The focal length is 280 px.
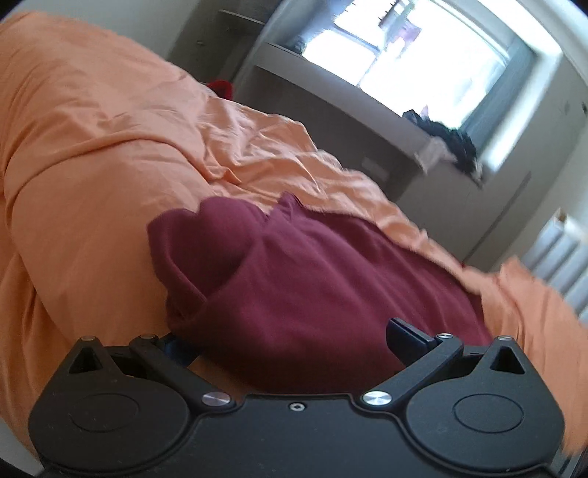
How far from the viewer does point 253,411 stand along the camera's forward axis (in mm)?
58

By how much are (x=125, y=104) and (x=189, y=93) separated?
379 mm

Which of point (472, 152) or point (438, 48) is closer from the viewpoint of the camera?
point (472, 152)

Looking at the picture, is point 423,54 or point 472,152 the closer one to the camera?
point 472,152

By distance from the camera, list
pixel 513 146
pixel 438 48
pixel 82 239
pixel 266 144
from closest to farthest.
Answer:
1. pixel 82 239
2. pixel 266 144
3. pixel 513 146
4. pixel 438 48

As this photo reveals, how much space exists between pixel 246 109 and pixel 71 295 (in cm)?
74.6

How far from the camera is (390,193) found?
2.04 m

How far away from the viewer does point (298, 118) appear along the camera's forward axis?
2.16 metres

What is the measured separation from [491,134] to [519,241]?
3.060 feet

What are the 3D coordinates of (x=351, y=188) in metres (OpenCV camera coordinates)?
(0.112, -0.145, 0.588)

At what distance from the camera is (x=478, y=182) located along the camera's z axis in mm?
1612

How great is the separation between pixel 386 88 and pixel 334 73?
33.56 inches

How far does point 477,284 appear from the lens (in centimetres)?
54.2

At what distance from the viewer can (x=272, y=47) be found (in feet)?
4.90

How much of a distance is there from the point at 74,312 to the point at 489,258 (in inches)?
92.04

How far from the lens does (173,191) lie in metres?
0.19

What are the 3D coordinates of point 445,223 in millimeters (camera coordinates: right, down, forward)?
(1047, -221, 1778)

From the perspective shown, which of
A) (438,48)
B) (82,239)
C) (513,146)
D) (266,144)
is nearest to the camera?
(82,239)

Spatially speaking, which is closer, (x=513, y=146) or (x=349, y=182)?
(x=349, y=182)

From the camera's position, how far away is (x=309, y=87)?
5.236ft

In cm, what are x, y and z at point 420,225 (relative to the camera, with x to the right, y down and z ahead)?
(85.7, -20.3, 182.8)

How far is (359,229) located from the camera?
0.32 meters

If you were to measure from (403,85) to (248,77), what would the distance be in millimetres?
1403
